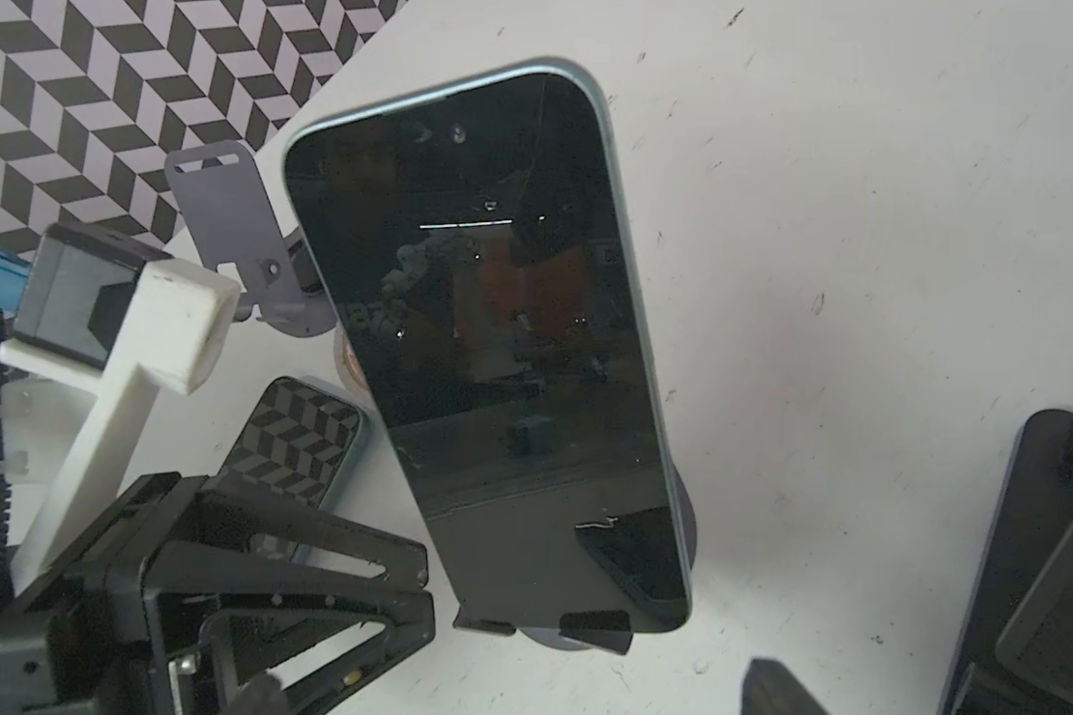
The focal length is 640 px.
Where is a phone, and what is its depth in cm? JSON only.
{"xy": [454, 190], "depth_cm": 12.9}
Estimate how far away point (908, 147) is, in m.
0.275
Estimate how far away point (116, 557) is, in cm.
17.4
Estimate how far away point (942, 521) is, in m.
0.208
